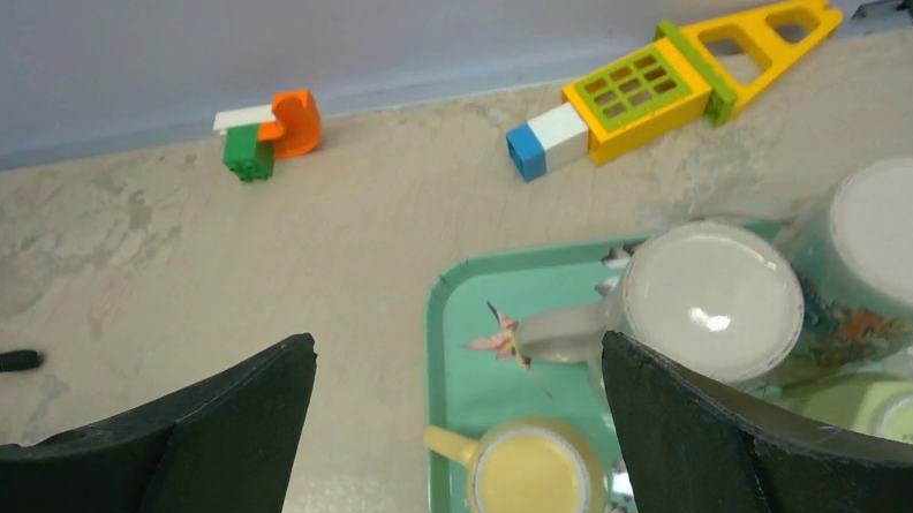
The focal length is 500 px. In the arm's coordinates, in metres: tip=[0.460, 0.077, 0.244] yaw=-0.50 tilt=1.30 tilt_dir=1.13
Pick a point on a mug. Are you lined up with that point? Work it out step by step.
Mug: pixel (537, 483)
Where the gripper would land, going straight down: (501, 439)
Gap right in the image ≈ 0.017 m
Gap up in the image ≈ -0.020 m
Image right, in the arm's axes = (cos(yaw), sin(yaw)) = (cos(-0.50), sin(-0.50)) = (0.878, -0.479)
Image up, in the arm's axes = (-sin(yaw), cos(yaw)) = (0.479, 0.878)
Move = gap right × image right + gap up × image up = 0.017 × (0.878, -0.479) + (-0.020) × (0.479, 0.878) = (0.005, -0.026) m
Goal = tip + move = (0.460, 0.077) + (0.005, -0.026) = (0.465, 0.051) m
Distance to move = √(0.005² + (-0.026)²) = 0.026 m
Lined up (within 0.02 m)? 0.026 ≥ 0.02, so no
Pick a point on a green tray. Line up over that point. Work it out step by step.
Green tray: pixel (530, 281)
Where the gripper would land, going straight down: (501, 439)
Gap right in the image ≈ 0.016 m
Gap up in the image ≈ 0.132 m
Image right, in the arm's axes = (cos(yaw), sin(yaw)) = (cos(-0.50), sin(-0.50)) = (0.878, -0.479)
Image up, in the arm's axes = (-sin(yaw), cos(yaw)) = (0.479, 0.878)
Move = gap right × image right + gap up × image up = 0.016 × (0.878, -0.479) + 0.132 × (0.479, 0.878) = (0.077, 0.108) m
Goal = tip + move = (0.460, 0.077) + (0.077, 0.108) = (0.537, 0.185) m
Distance to move = √(0.077² + 0.108²) = 0.133 m
Lined up already (within 0.02 m)? 0.133 ≥ 0.02, so no
